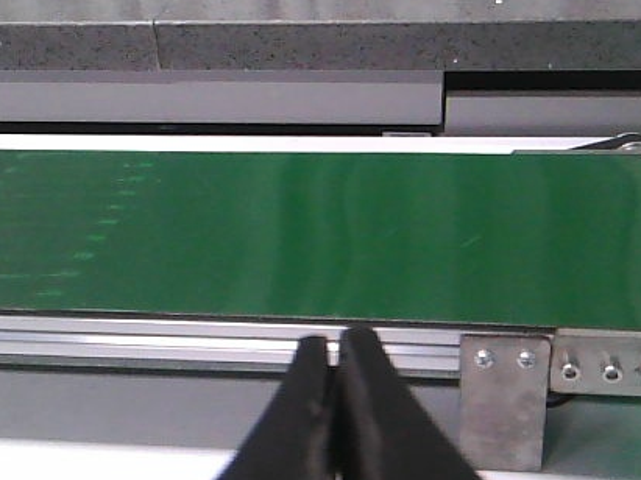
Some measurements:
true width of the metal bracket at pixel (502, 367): 32 millimeters
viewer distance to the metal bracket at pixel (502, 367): 294 millimeters
